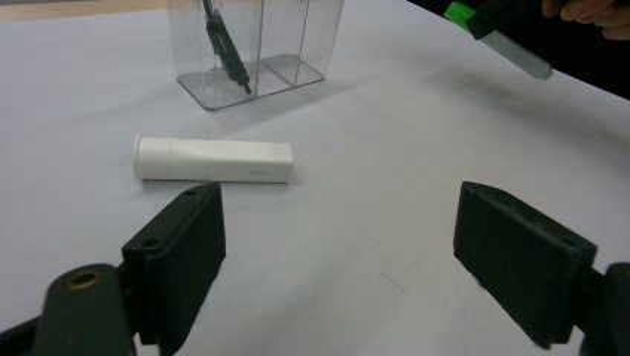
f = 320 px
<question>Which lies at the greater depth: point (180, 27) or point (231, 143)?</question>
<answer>point (180, 27)</answer>
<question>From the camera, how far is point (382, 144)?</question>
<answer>10.0 inches</answer>
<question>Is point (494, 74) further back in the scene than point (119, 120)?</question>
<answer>yes</answer>
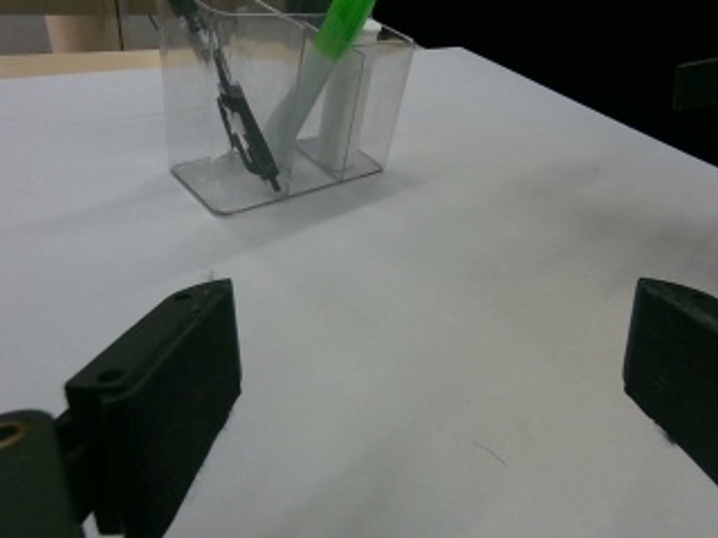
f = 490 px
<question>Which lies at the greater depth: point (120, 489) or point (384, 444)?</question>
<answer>point (384, 444)</answer>
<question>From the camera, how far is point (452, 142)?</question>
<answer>15.5 inches</answer>
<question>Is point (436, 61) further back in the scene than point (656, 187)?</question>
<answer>yes</answer>
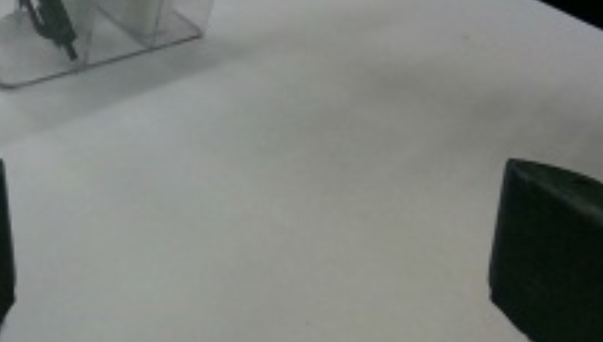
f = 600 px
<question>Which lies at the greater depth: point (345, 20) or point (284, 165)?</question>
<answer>point (345, 20)</answer>
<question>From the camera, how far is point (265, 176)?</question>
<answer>9.9 inches</answer>
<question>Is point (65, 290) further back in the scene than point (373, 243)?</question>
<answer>no</answer>
